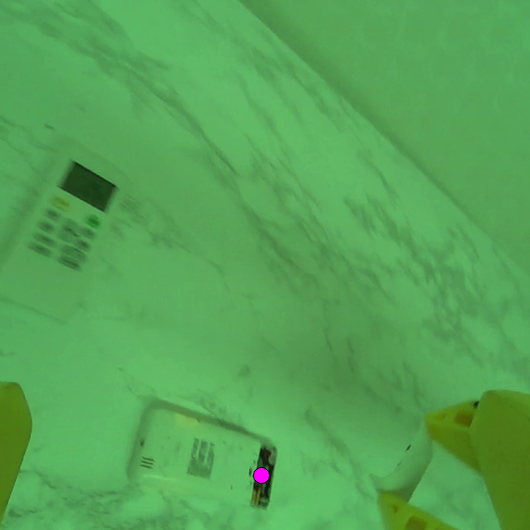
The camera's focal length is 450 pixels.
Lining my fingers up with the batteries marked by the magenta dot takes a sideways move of 0.8 centimetres to the right.
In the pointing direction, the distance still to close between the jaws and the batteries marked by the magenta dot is 16.7 centimetres.
